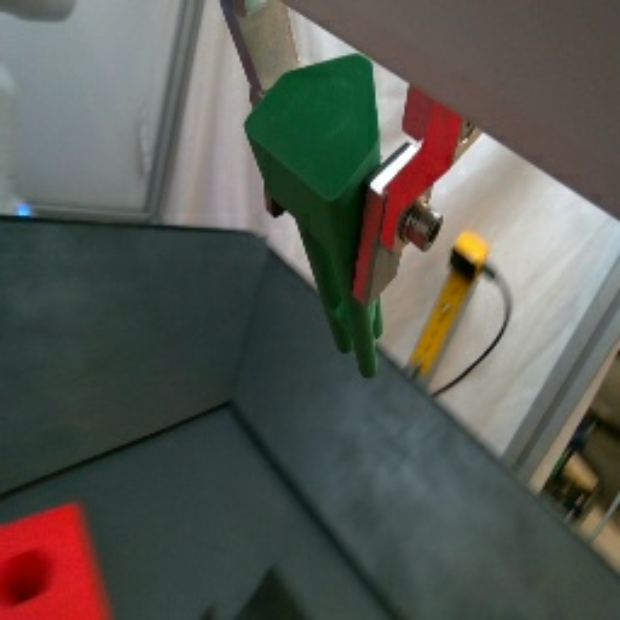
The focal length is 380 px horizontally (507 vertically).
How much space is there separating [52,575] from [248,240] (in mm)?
461

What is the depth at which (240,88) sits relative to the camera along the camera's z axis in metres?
0.846

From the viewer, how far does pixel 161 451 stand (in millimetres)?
488

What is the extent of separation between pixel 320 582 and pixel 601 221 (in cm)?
50.9

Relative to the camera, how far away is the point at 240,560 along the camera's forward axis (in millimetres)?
429

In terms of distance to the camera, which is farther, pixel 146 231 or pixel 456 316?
pixel 456 316

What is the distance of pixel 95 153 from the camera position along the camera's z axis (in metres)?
0.921

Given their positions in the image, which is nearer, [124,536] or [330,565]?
[124,536]

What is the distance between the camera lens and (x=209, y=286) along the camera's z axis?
1.938 feet

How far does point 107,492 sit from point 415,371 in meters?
0.452

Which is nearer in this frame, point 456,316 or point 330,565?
point 330,565

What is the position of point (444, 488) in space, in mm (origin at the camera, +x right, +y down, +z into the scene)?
(188, 175, 501)

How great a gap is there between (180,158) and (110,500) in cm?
72.6

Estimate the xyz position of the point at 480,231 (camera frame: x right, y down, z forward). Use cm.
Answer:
(28.0, -9.6, 59.5)

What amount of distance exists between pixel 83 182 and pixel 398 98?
757 mm

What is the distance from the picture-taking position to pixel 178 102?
3.085ft

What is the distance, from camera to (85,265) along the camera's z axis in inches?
17.72

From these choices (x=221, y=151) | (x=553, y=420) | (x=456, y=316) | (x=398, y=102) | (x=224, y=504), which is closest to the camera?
(x=224, y=504)

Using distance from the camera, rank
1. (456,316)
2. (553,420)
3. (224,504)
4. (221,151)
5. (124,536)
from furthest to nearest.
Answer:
(221,151), (456,316), (553,420), (224,504), (124,536)

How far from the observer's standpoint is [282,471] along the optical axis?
1.785ft

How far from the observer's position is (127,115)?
3.096 ft

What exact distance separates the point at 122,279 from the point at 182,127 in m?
0.581

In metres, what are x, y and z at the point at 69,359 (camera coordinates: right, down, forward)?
(-0.263, 0.040, 0.424)
